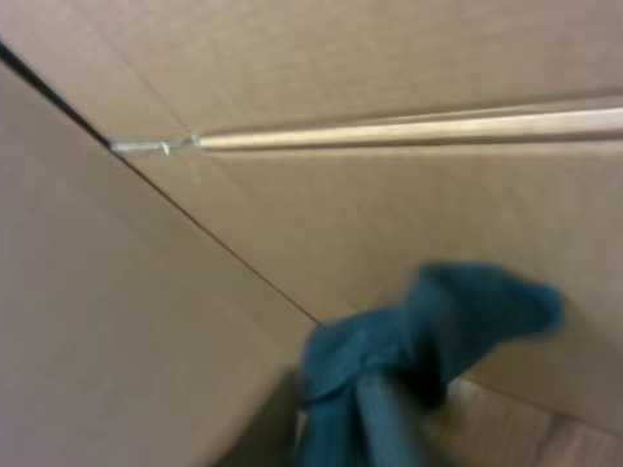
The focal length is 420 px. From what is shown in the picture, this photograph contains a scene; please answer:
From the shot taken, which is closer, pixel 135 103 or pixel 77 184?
pixel 135 103

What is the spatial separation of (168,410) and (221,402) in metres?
0.083

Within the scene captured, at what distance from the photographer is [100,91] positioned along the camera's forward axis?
378mm

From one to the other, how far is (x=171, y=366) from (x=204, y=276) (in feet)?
0.412

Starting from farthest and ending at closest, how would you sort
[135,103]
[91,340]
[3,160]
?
[91,340], [3,160], [135,103]

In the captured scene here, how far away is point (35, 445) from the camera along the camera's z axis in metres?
0.474

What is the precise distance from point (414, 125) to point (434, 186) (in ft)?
0.132

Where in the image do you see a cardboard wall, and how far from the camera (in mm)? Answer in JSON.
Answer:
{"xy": [441, 155], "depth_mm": 198}

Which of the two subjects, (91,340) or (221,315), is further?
(221,315)

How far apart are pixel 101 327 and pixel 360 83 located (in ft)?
1.482

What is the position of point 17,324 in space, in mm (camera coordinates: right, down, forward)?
(-306, 95, 451)

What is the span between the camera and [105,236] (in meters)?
0.500

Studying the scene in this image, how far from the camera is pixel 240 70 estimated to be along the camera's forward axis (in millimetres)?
239

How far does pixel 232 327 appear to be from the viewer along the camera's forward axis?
0.632 meters

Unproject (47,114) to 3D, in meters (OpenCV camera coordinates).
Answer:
(-0.276, -0.125, 0.451)

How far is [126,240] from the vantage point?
0.516 m

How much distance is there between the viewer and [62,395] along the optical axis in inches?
19.19

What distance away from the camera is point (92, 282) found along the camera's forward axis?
49.6 centimetres
